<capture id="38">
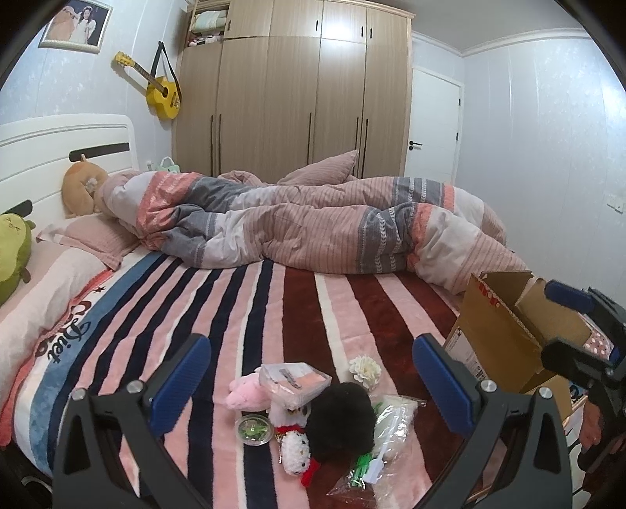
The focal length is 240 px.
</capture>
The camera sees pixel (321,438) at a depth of 213 mm.
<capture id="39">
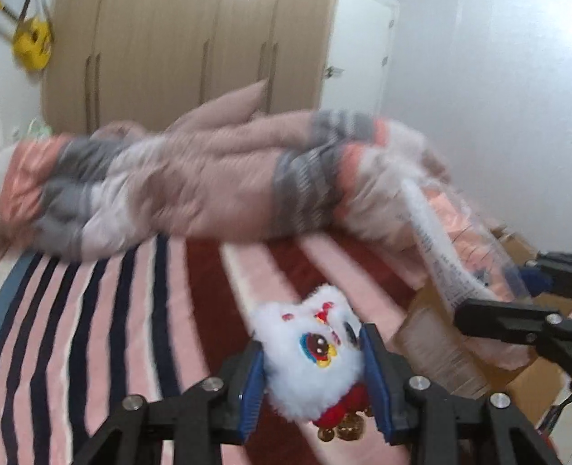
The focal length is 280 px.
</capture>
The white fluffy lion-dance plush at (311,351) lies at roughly 97 mm from the camera.
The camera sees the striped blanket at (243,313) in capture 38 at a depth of 451 mm.
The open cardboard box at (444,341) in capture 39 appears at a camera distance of 246 mm.
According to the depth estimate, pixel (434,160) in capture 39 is 756 mm from the camera.
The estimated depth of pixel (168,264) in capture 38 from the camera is 610 mm.
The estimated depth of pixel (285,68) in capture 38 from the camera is 1504 mm.
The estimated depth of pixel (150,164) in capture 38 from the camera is 1430 mm.
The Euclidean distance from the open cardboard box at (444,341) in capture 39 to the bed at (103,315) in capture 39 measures 471 mm.
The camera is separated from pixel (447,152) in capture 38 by 2406 mm.
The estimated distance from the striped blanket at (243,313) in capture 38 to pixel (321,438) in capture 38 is 294 mm.
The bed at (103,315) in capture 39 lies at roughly 354 mm from the camera.
